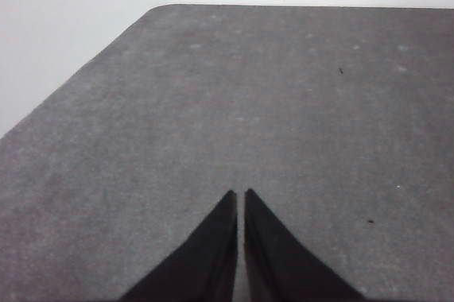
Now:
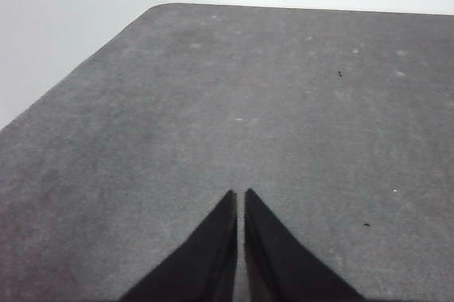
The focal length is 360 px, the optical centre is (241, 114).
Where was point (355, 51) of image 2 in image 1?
[356, 47]
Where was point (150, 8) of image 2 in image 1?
[150, 9]
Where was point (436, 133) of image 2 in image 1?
[439, 128]
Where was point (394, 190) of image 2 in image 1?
[398, 186]
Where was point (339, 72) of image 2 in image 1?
[340, 69]
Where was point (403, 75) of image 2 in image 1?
[405, 70]
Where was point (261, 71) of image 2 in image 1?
[261, 70]
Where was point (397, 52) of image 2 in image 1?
[399, 47]
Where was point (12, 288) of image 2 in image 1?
[17, 293]
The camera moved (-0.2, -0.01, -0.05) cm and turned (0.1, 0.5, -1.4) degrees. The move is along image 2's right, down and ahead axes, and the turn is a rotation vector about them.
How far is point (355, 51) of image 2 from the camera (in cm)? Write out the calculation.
Match in image 1: (356, 47)
Lens distortion: small
Corrected for the turn = (356, 47) rotated by (-0.1, -0.5, 1.4) degrees = (354, 51)
Disparity in x = 354 - 355 = -1 px, too small to triangulate
Depth by eye: about 52.6 cm
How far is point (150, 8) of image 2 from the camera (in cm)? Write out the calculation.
Match in image 1: (150, 9)
Lens distortion: small
Corrected for the turn = (150, 9) rotated by (-0.1, -0.5, 1.4) degrees = (149, 7)
Disparity in x = 149 - 150 = -1 px, too small to triangulate
Depth by eye: about 70.3 cm
